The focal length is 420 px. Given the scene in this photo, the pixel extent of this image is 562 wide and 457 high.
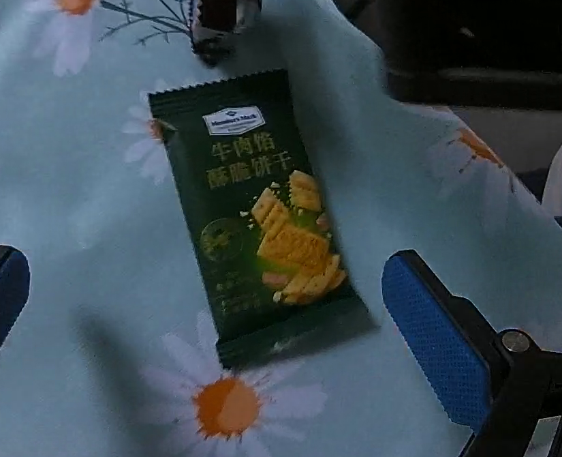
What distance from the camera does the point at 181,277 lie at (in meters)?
0.138

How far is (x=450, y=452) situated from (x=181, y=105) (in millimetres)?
187

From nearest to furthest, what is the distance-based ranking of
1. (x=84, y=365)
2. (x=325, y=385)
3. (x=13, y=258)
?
(x=13, y=258) < (x=84, y=365) < (x=325, y=385)

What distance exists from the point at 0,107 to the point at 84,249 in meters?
0.063

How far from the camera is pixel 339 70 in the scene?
0.156m

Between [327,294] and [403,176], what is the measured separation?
0.054m

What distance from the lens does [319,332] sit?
0.490ft

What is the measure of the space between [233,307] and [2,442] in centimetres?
9.5

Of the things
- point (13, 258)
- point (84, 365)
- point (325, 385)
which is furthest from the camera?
point (325, 385)

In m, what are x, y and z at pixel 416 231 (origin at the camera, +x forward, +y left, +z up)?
(0.161, -0.054, -0.003)

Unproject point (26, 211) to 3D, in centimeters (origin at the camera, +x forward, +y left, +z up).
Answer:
(12.4, 8.5, 0.2)

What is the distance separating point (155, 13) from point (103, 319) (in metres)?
0.122

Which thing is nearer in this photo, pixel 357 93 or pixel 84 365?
pixel 84 365

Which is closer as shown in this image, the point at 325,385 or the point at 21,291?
the point at 21,291

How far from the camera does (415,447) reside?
154mm

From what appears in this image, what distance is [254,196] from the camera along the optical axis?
0.471ft

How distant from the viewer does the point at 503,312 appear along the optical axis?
6.37 inches

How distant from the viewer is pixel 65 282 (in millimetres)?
125

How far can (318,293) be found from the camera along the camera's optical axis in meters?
0.148

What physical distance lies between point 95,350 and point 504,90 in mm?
133

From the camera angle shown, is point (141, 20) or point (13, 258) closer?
point (13, 258)

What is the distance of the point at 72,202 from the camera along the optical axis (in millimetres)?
130

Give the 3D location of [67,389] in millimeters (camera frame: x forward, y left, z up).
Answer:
(119, 66, -57)
